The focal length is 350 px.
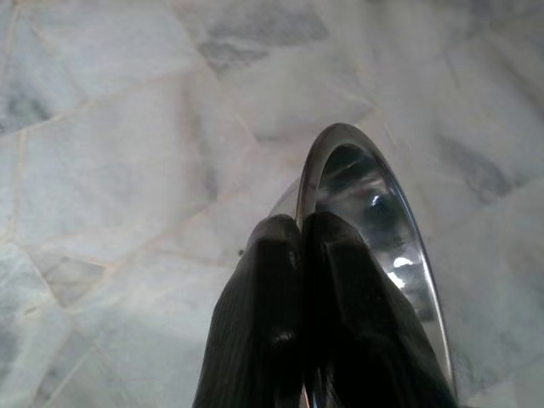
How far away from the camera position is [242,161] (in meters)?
0.683

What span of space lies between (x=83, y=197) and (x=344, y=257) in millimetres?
685

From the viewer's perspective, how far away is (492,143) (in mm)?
792

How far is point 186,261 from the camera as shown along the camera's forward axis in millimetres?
660

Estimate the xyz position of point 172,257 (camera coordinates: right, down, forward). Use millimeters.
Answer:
(-196, 101, 658)

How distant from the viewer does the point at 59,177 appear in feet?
2.098

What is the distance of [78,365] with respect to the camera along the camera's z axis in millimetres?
632

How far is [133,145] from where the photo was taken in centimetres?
65.9

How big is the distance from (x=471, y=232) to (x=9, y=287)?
949 mm

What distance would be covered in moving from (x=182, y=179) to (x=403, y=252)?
537 millimetres

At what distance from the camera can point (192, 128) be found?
67.5cm

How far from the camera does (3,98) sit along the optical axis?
0.632 m

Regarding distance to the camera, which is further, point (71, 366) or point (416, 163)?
point (416, 163)

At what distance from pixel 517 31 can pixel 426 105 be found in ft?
0.946

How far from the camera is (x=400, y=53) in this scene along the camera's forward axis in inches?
30.65

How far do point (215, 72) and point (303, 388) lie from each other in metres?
0.707

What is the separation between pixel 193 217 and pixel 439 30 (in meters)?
0.692

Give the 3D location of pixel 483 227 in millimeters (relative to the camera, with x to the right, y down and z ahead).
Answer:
(477, 51, 790)

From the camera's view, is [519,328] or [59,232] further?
[519,328]

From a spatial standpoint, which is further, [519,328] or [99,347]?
[519,328]

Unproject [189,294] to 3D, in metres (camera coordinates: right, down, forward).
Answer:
(-0.163, 0.171, 0.659)
